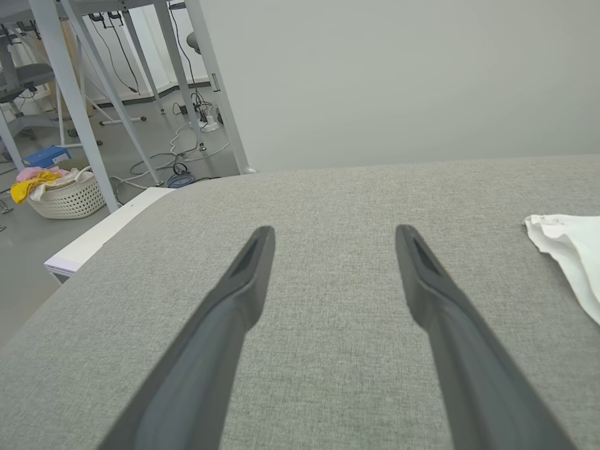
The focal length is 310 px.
Prompt: Which is nearer to the camera, would you say: point (x=333, y=280) or point (x=174, y=258)? Tell me briefly.
Response: Between point (x=333, y=280) and point (x=174, y=258), the lens is nearest to point (x=333, y=280).

Prompt: Give the depth of point (x=438, y=318) relative to the camera. Report lengths in centimetres. Tell me briefly.
Response: The estimated depth of point (x=438, y=318) from the camera is 7.1 cm.

Prompt: Does point (x=524, y=79) lie farther from the camera than point (x=591, y=242)?
Response: Yes

Prompt: Determine the distance from point (x=174, y=258) to point (x=438, y=318). Report lengths in centimetres. Tell me briefly.
Response: The segment joining point (x=174, y=258) and point (x=438, y=318) has a length of 28.3 cm.

Prompt: how far point (x=39, y=24) from point (x=41, y=204)
Report lengths in centimetres. Tell me briefly.
Response: The straight-line distance between point (x=39, y=24) and point (x=41, y=204) is 67.3 cm.

Prompt: what depth is point (x=41, y=204) at
Report lengths in centimetres. Tell me briefly.
Response: From the lens, point (x=41, y=204) is about 117.3 cm away.

Prompt: Need depth of point (x=39, y=24) from the camera. Report lengths in centimetres. Tell me briefly.
Response: The z-distance from the camera to point (x=39, y=24) is 75.7 cm.

Prompt: Estimate, in the real 3D scene, the distance from point (x=591, y=242) to point (x=524, y=79). Report lengths in centimetres. Tell me briefly.
Response: In the real scene, point (x=591, y=242) and point (x=524, y=79) are separated by 41.0 cm, point to point.

